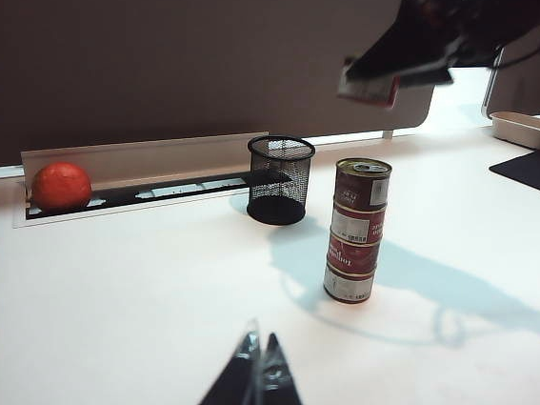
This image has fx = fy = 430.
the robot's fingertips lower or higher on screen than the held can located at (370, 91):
Lower
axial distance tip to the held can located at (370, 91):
30.0 cm
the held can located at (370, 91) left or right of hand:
Right
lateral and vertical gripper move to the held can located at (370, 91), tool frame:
Right: 6.6 cm and down: 3.7 cm
